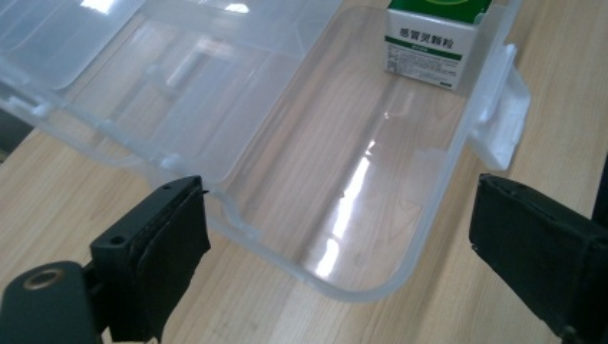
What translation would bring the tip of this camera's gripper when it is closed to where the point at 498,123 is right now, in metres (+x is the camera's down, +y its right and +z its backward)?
(-0.042, 0.127, -0.105)

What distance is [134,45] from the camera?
1.364 ft

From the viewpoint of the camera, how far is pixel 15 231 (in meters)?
0.351

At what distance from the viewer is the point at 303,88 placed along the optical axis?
0.348 meters

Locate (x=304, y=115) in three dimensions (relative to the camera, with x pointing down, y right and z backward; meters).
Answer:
(-0.061, 0.000, -0.333)

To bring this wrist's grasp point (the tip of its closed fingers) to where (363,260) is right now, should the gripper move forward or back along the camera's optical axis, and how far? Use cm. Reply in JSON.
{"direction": "forward", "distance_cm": 14.9}

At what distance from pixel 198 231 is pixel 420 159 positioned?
244mm

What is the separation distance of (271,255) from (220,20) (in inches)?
12.31

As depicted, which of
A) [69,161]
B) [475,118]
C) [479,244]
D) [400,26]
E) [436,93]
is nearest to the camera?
[479,244]

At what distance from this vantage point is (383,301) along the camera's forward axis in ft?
0.808

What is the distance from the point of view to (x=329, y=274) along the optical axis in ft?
0.866

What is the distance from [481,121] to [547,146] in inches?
4.82

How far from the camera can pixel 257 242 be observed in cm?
28.8

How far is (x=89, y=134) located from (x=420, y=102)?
39.5 centimetres

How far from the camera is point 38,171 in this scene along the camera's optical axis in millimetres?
382

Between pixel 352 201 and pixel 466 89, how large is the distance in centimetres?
15.5

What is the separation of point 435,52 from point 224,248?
0.262 meters

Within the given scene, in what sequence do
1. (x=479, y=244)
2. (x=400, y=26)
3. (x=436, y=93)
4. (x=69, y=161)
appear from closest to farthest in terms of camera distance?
(x=479, y=244) → (x=400, y=26) → (x=436, y=93) → (x=69, y=161)

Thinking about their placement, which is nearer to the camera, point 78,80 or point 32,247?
point 32,247

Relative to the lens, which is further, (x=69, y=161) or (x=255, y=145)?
(x=69, y=161)

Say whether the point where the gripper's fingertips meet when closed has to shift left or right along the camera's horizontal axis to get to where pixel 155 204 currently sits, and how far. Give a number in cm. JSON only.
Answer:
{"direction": "left", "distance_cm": 4.6}

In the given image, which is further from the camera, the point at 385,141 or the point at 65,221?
the point at 65,221

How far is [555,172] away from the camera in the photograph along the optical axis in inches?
10.11

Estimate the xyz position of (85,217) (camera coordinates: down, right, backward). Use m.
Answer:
(0.049, -0.240, -0.339)

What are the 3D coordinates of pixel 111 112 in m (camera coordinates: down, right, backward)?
(-0.074, -0.239, -0.383)

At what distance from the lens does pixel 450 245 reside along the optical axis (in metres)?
0.252

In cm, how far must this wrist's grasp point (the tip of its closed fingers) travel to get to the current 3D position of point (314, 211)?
17.7
